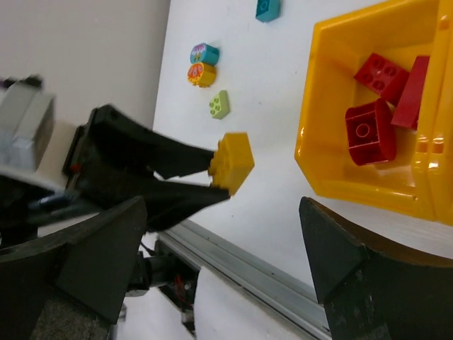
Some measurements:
Question: For alignment with the pale green lego, is a rightward move of the end effector required?
Answer: no

Question: What advance is still needed to bring the fingertips level with the pale green lego? Report lengths in inches.
Answer: Around 13.1 inches forward.

